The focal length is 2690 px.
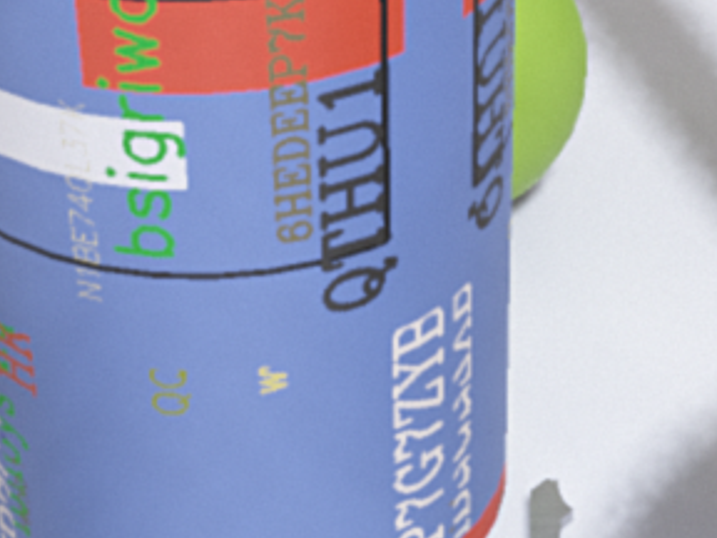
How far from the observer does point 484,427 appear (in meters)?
0.42

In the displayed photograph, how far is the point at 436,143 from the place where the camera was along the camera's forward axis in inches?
14.73

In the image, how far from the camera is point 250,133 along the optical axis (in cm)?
35.7

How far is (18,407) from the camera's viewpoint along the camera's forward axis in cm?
39.9

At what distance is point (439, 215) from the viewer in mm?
382

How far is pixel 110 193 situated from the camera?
36.4 cm

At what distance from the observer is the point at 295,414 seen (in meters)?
0.39

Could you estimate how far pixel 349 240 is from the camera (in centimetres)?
37.3
